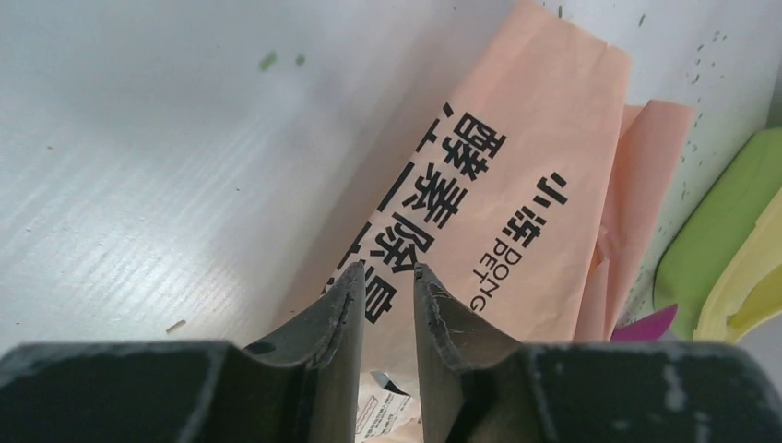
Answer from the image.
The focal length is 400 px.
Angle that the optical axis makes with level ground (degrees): 45
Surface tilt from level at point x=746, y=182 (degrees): 70
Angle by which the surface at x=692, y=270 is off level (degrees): 70
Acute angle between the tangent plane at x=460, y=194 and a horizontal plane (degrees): 59
